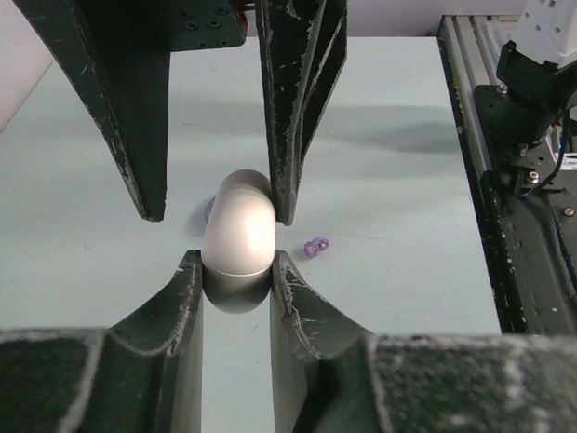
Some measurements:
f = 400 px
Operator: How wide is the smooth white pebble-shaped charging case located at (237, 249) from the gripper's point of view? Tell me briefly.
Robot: Looks like 2.3 cm.
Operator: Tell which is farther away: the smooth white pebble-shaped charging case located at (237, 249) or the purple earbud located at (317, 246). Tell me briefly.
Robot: Looks like the purple earbud.
